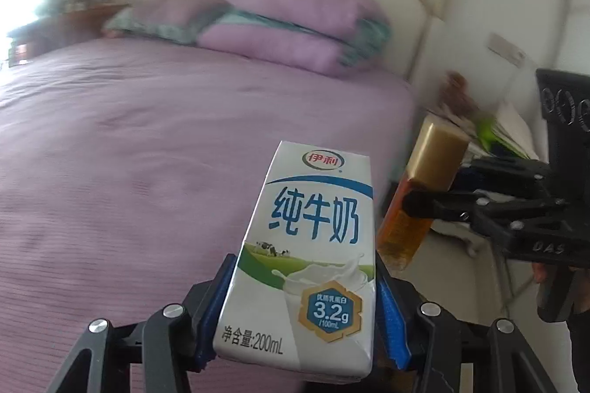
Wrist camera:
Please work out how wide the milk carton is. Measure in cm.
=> 4.9 cm
